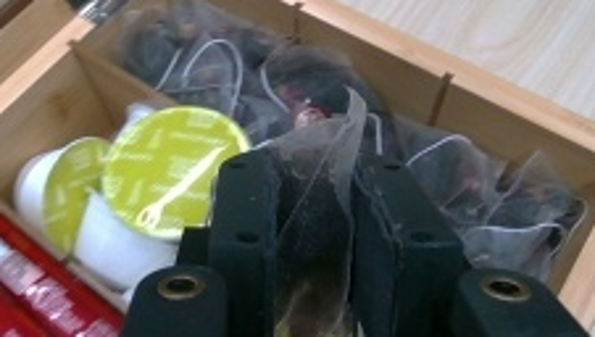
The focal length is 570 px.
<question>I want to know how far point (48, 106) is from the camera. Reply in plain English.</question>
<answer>The photo places point (48, 106) at a depth of 9.7 inches.</answer>
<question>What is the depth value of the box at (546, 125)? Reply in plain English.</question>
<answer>The range from the camera to the box at (546, 125) is 8.4 inches.</answer>
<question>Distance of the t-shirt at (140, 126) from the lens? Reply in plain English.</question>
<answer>I can't find the t-shirt in this picture.</answer>
